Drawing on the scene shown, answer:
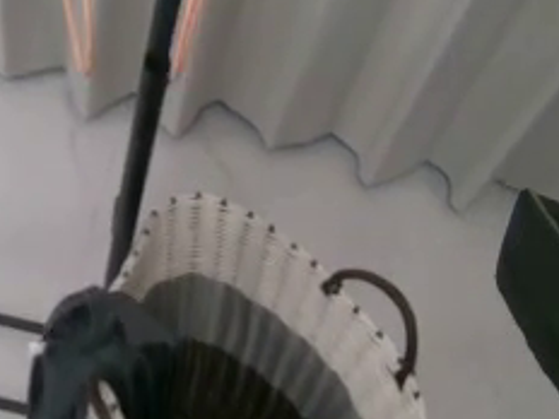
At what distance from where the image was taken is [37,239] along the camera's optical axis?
4.452 ft

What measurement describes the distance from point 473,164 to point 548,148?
14.1cm

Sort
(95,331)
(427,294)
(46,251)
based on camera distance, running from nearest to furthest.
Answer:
(95,331) < (46,251) < (427,294)

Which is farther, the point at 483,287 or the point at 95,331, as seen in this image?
the point at 483,287

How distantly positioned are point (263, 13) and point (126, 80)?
314 mm

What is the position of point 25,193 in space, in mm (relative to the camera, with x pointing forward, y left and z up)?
(1404, 482, 31)

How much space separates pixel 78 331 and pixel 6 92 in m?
0.911

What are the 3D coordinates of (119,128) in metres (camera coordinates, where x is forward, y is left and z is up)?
(1.540, 0.329, 0.164)

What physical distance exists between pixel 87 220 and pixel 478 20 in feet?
2.477

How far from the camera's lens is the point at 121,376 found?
2.547 ft

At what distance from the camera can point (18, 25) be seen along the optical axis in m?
1.418

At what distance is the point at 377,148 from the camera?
157.7cm

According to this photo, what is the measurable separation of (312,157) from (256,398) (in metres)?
0.628

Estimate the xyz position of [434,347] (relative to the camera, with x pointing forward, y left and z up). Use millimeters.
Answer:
(1476, -276, -256)

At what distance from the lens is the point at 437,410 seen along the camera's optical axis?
1.403 metres

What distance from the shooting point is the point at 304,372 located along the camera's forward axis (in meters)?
1.059

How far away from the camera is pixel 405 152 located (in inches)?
62.58

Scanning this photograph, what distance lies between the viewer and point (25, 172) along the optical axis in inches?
56.32

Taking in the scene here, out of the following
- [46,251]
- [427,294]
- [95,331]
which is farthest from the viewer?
[427,294]

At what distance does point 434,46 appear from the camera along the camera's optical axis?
1374 millimetres

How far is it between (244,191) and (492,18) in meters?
0.539

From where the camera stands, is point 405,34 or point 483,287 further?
point 483,287

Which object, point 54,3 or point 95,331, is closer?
point 95,331
